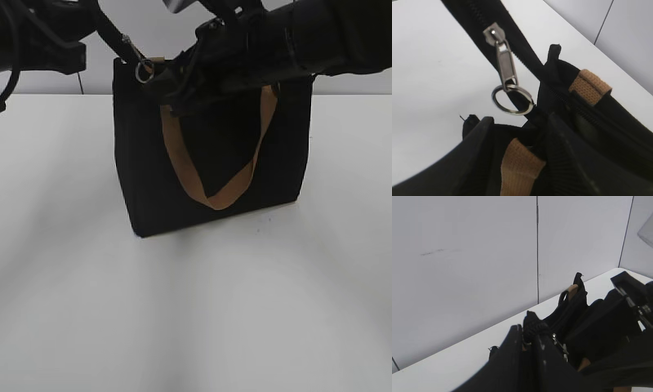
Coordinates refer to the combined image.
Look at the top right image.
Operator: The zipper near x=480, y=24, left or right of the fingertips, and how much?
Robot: 1.8 centimetres to the left.
